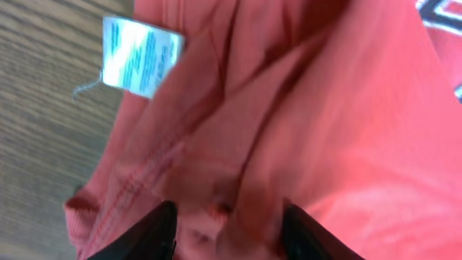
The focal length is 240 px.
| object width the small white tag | 3.3 cm |
